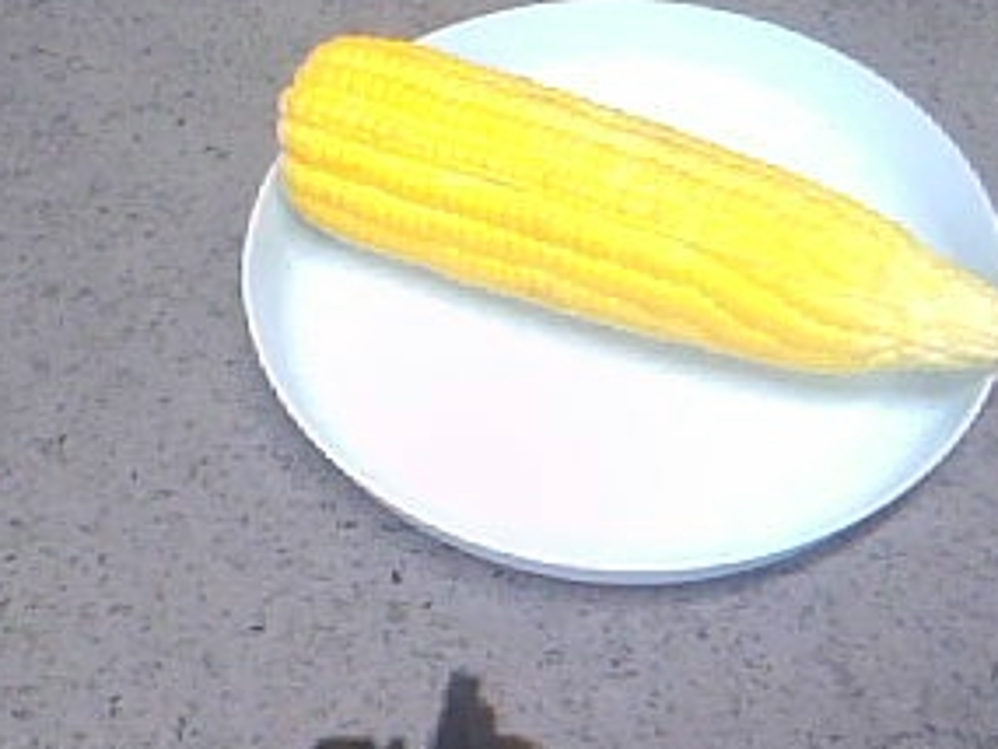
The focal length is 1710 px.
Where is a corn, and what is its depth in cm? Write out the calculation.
Location: (474, 173)
Edges: (621, 327), (685, 135)
Size in pixels = sqrt((685 - 621)**2 + (327 - 135)**2) = 202 px
Real size ~ 4.6 cm
Depth = focal length * real size / size in pixels = 1710 * 4.6 / 202 = 38.9 cm
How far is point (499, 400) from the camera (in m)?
0.407
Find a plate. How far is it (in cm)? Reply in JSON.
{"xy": [544, 442], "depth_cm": 40.0}
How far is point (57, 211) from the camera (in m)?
0.454
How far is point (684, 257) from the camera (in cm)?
38.1
